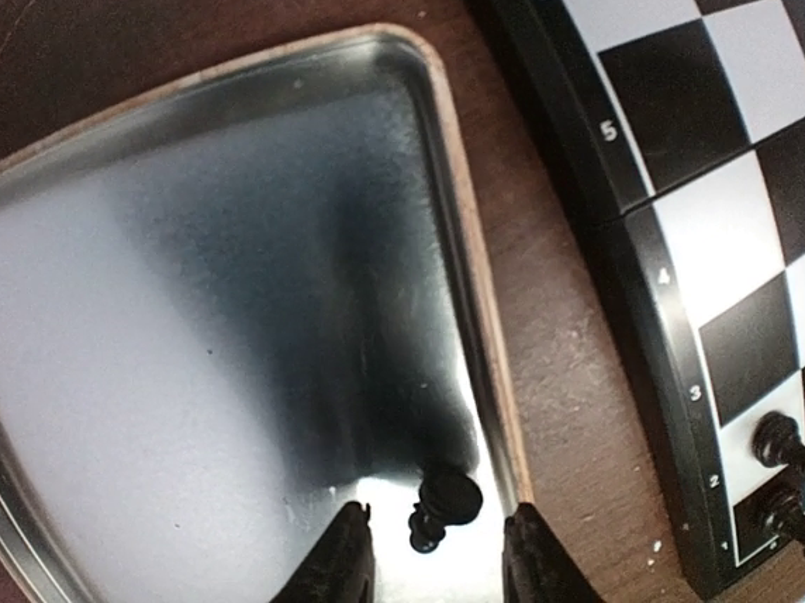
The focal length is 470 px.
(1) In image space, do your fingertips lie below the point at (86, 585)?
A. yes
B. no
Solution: B.
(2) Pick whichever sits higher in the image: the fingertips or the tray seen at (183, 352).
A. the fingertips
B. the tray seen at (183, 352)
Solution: B.
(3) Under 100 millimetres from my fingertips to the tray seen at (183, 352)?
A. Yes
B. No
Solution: A.
